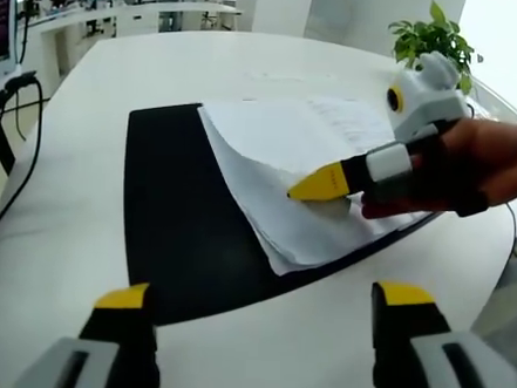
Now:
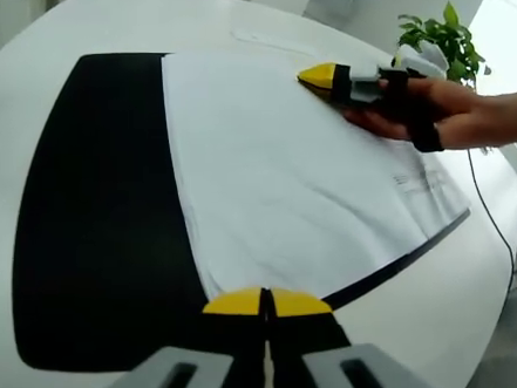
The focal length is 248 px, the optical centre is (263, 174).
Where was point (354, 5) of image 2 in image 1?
[351, 12]
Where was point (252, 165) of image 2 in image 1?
[283, 184]
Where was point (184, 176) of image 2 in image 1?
[239, 196]
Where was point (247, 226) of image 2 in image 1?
[286, 223]
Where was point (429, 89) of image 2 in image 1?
moved
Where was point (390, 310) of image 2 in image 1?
[392, 271]
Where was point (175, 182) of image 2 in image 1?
[234, 201]
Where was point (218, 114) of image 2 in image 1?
[253, 150]
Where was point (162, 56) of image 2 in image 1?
[198, 107]
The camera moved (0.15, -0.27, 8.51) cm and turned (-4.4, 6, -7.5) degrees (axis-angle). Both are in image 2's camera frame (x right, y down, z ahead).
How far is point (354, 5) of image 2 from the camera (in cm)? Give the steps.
Match in image 1: (351, 12)
Lens distortion: too large to triangulate
Depth ≈ 243.5 cm
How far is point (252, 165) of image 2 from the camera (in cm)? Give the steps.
Match in image 1: (283, 184)
Lens distortion: small
Without the rotation = (283, 184) rotated by (4.4, -6, 7.5) degrees = (257, 166)
Disparity in x = 257 - 252 = 5 px, too small to triangulate
Depth ≈ 18.3 cm
